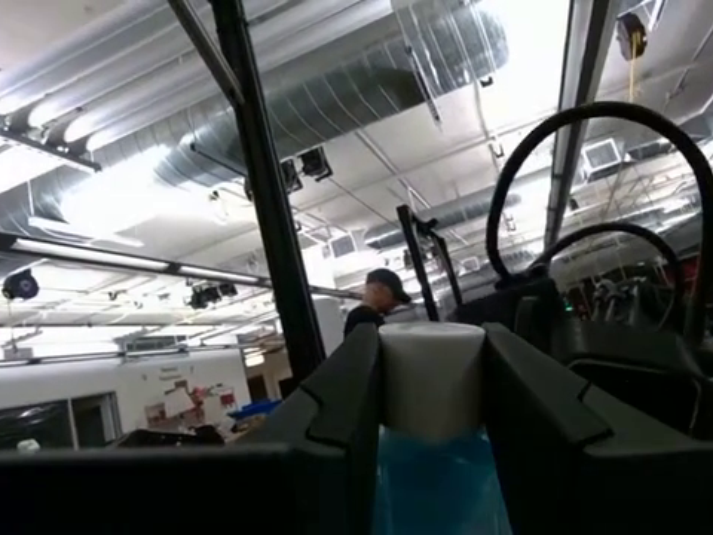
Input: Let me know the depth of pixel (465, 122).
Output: about 151.4 inches
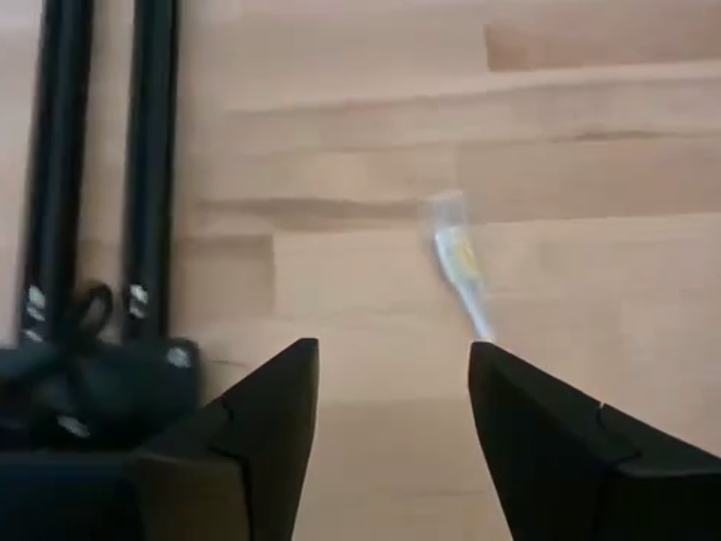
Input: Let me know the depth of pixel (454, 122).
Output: about 11.5 inches
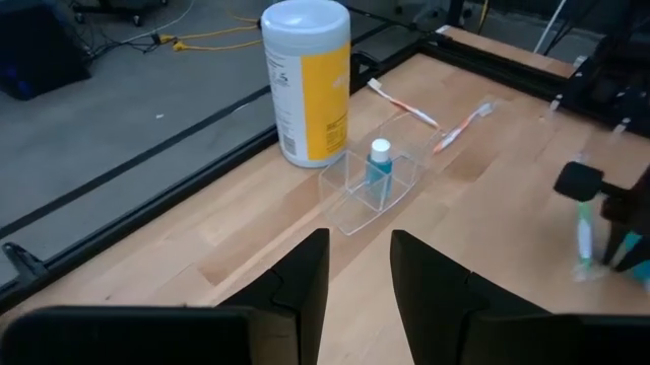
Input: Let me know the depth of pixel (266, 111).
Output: about 82.5 inches
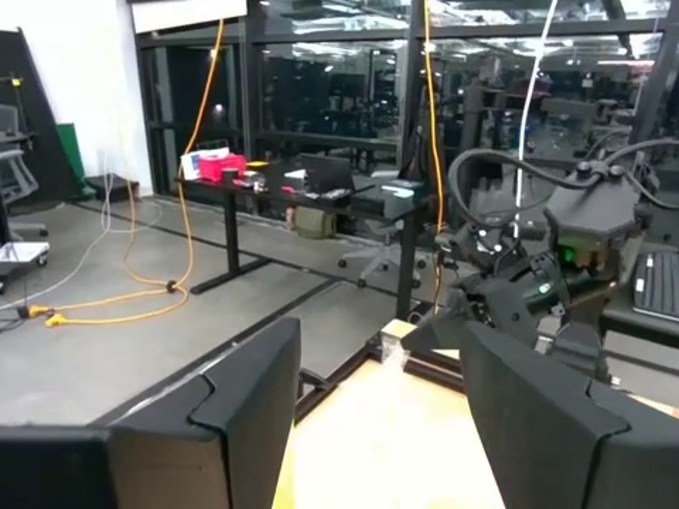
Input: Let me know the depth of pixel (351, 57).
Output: about 153.3 inches
